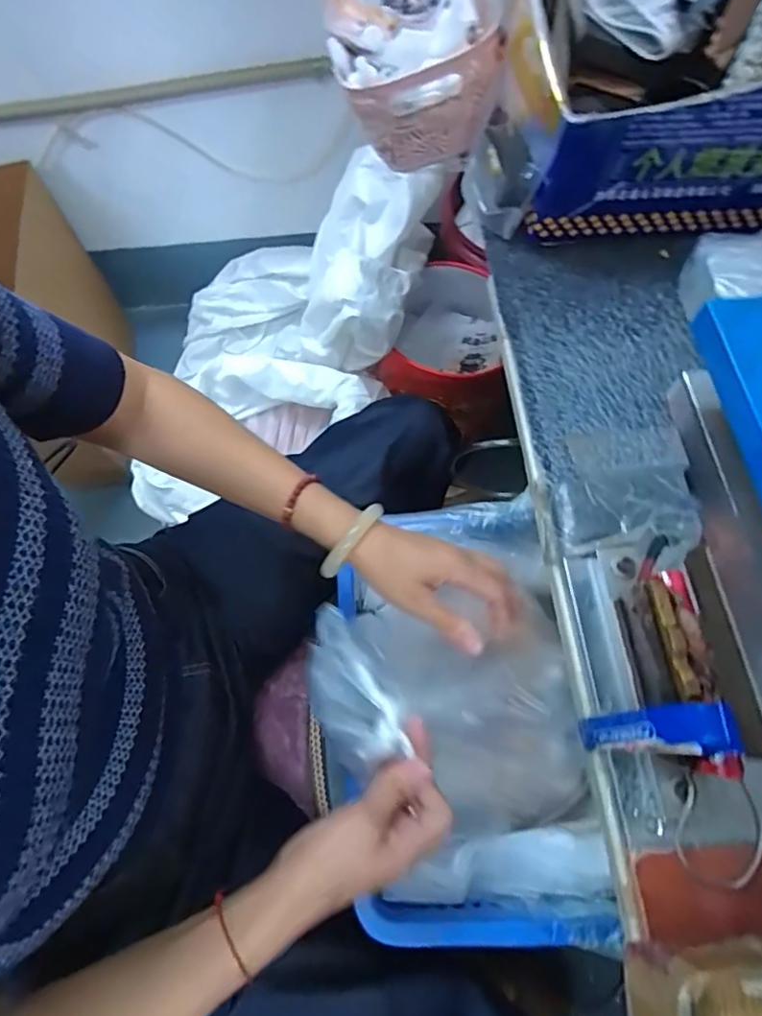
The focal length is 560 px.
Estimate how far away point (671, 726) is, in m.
0.335
